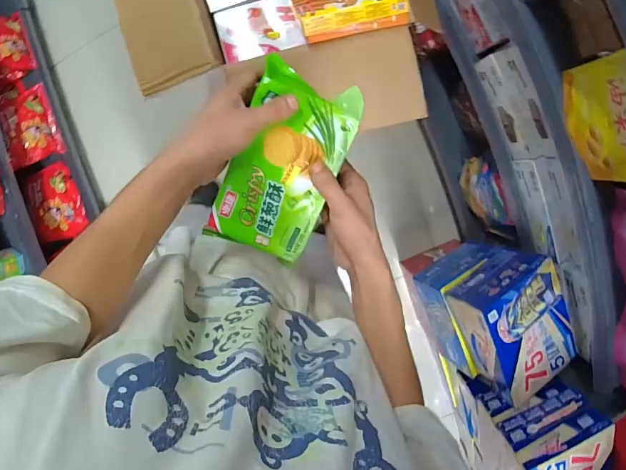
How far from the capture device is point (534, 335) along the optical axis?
0.85 metres

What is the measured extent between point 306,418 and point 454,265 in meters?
0.88

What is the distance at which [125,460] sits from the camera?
0.558 ft

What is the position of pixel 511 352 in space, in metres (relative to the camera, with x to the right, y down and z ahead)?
(0.426, 0.238, 0.836)

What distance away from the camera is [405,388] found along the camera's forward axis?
435 mm

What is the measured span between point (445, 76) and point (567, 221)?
2.045 feet

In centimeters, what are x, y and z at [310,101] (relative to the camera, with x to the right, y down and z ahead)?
(0.0, -12.5, 40.0)

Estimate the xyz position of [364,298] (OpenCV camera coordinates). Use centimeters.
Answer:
(5.4, 6.4, 44.8)

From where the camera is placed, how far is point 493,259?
96.8 centimetres

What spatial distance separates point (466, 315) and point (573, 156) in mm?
402

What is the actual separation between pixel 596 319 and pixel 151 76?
92.9 cm

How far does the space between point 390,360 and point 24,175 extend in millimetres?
1350

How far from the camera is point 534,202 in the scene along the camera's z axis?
89.5cm

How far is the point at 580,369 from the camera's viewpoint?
0.94m

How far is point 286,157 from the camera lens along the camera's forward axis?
16.67 inches

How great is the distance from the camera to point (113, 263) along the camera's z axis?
1.189 ft

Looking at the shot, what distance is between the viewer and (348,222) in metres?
0.42
